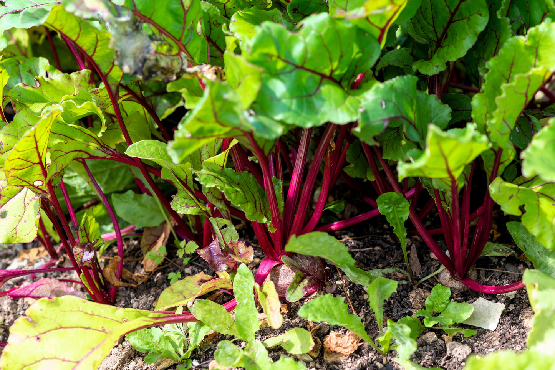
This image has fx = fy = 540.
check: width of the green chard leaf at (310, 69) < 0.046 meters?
Nope
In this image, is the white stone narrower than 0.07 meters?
Yep
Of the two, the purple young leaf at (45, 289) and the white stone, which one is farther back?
purple young leaf
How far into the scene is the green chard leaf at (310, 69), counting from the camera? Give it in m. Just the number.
0.426
